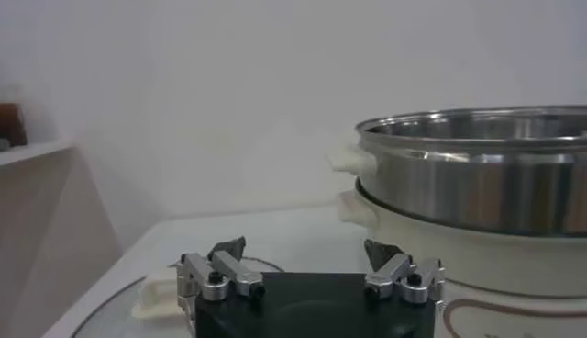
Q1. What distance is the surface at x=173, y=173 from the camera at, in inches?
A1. 27.4 inches

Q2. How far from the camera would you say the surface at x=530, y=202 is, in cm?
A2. 24.5 centimetres

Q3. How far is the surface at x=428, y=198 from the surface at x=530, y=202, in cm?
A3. 7.7 centimetres

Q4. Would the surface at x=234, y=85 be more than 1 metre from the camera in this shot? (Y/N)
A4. N

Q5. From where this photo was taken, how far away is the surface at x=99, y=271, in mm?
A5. 768 millimetres

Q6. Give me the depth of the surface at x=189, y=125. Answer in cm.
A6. 66.4 centimetres

